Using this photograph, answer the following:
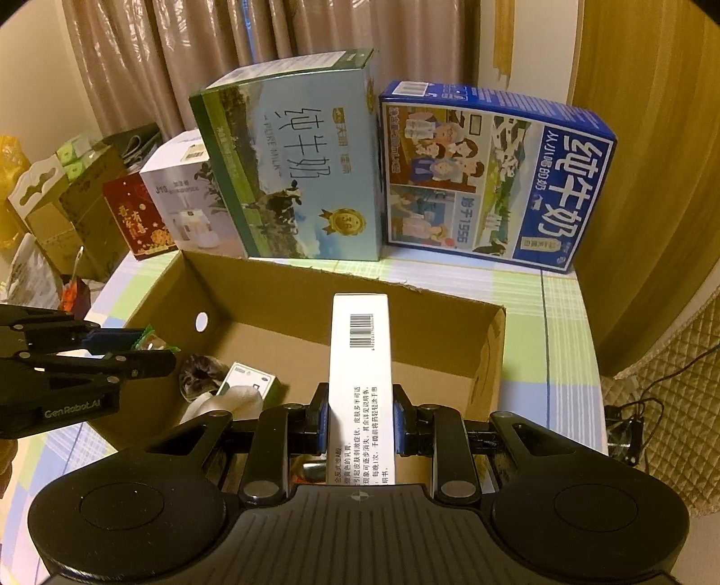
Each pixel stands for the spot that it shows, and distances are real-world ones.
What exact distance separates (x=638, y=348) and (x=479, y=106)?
2.591 ft

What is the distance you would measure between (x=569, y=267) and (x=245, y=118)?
48.3cm

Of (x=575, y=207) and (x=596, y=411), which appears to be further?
(x=575, y=207)

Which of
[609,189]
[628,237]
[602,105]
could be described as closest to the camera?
[602,105]

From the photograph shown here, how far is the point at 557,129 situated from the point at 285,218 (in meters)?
0.355

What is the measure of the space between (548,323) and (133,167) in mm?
1498

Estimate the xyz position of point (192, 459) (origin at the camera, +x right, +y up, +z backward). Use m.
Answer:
(-0.037, -0.033, -0.063)

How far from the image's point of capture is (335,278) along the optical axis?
0.286m

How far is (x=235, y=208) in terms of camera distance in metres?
0.422

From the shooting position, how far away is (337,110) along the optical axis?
298 millimetres

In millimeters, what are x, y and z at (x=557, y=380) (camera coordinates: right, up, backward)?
(231, -80, -338)

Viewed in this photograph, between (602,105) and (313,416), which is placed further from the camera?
(602,105)

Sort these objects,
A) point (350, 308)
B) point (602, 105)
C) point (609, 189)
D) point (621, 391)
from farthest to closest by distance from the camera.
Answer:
point (621, 391) > point (609, 189) > point (602, 105) > point (350, 308)

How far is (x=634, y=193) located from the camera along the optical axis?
0.387 m

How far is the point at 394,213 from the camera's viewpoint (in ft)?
1.449

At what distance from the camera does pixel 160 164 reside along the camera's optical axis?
0.379m

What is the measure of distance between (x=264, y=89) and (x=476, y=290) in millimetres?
354

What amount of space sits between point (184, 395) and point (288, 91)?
0.346 meters

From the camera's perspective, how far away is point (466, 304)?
257 mm

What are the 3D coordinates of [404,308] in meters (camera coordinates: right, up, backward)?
(0.038, 0.003, -0.288)

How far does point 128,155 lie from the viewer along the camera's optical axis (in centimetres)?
104.2

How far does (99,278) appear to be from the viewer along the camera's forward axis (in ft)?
3.134

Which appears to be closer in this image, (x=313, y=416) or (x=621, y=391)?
(x=313, y=416)
